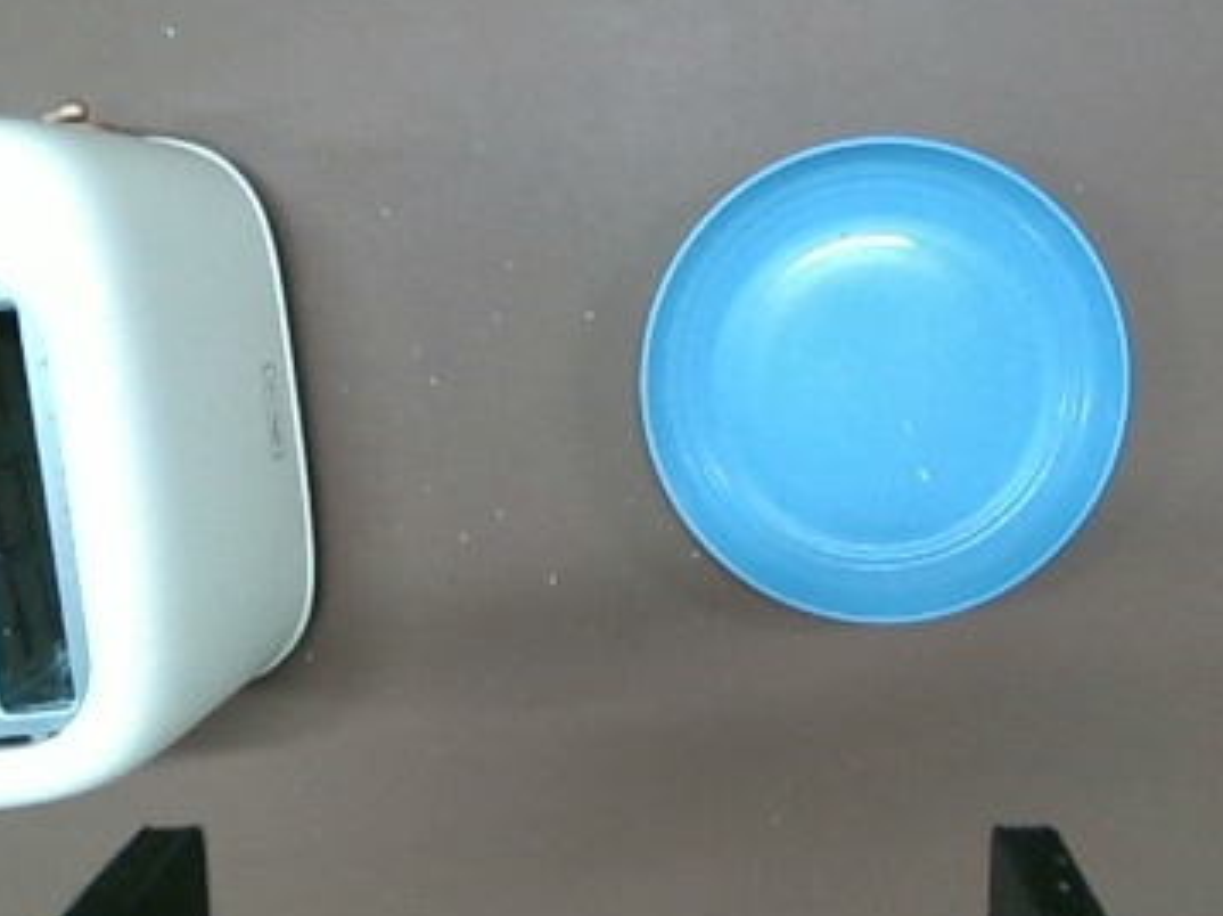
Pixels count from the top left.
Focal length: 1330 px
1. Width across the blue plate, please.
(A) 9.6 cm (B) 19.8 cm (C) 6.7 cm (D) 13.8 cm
(B) 19.8 cm
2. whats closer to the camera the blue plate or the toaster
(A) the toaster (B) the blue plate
(A) the toaster
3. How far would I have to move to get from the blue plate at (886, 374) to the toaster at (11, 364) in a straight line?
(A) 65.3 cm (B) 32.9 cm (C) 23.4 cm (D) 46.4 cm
(B) 32.9 cm
